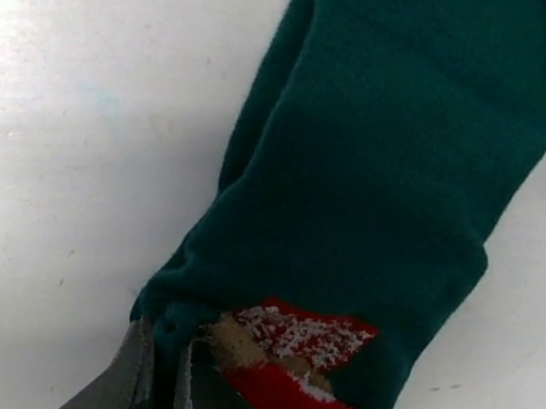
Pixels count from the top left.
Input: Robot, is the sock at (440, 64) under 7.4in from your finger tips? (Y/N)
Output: Y
